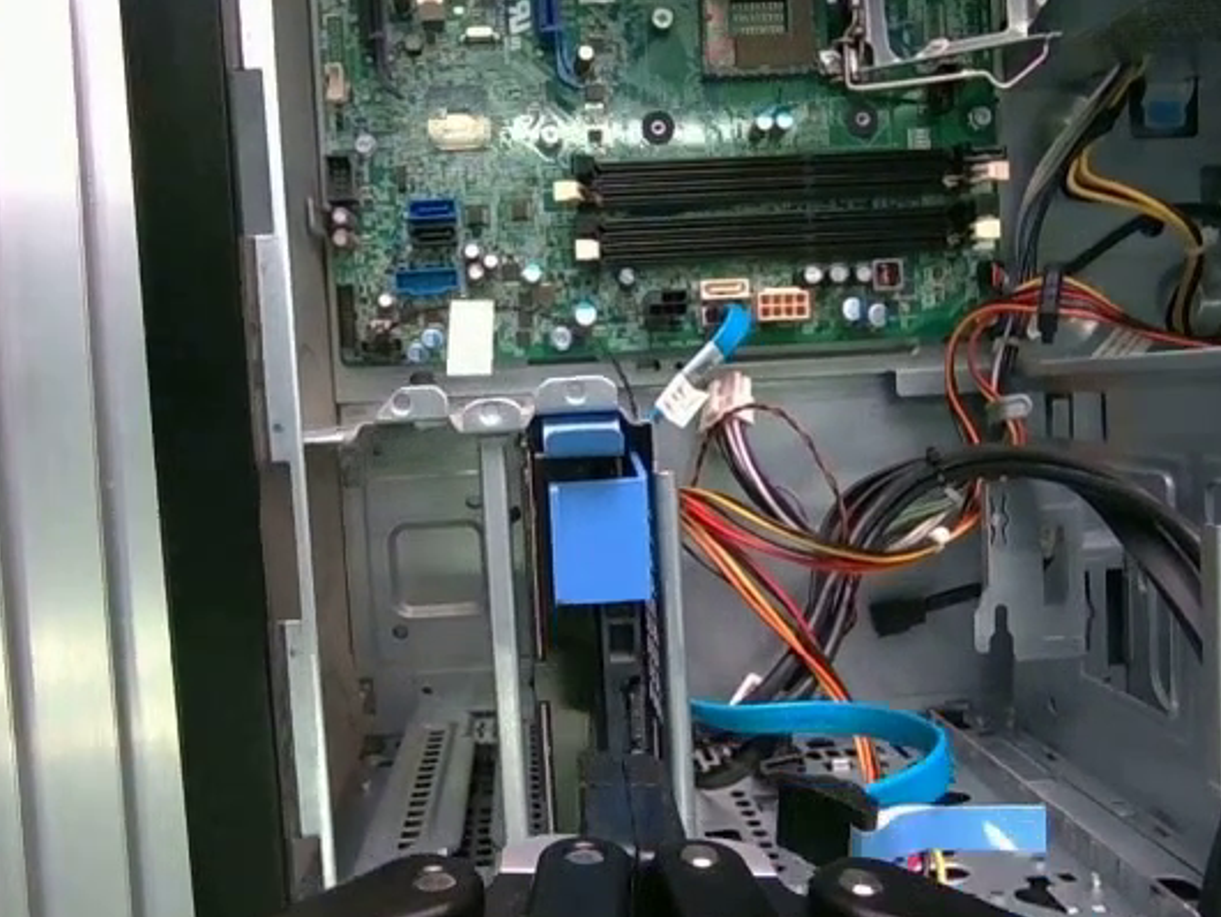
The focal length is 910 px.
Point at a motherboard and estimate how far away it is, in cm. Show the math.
Position in the image: (595, 127)
Opposite edges: (323, 123), (994, 123)
Size in pixels = 994 − 323 = 671 px
Physical size ≈ 24.5 cm
Depth = focal length × physical size / size in pixels = 910 × 24.5 / 671 = 33.2 cm
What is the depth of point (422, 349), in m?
0.33
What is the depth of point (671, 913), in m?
0.10
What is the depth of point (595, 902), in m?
0.10
